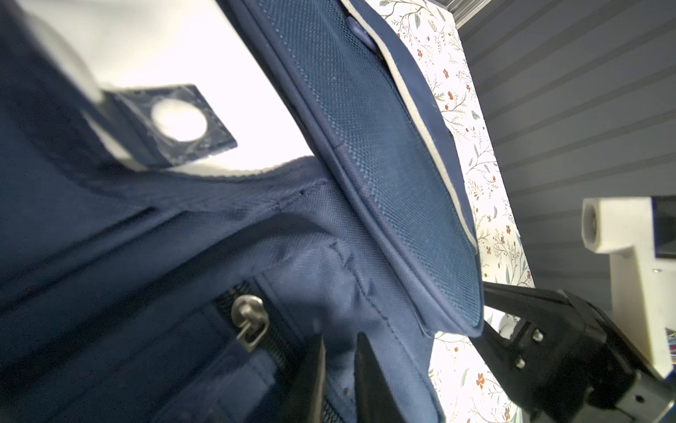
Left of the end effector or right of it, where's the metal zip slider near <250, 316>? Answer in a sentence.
Measured against the claw, the metal zip slider near <250, 316> lies left.
